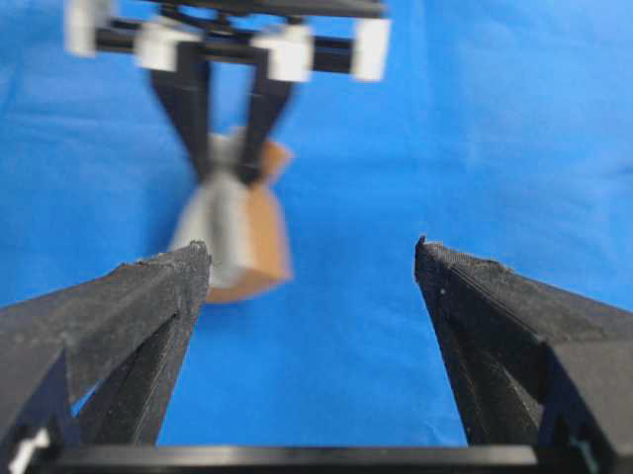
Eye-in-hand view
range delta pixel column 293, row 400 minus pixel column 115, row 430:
7.3 in
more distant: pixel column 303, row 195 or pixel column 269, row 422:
pixel column 303, row 195
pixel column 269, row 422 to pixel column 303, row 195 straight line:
5.1 in
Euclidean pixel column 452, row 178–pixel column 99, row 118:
8.6 in
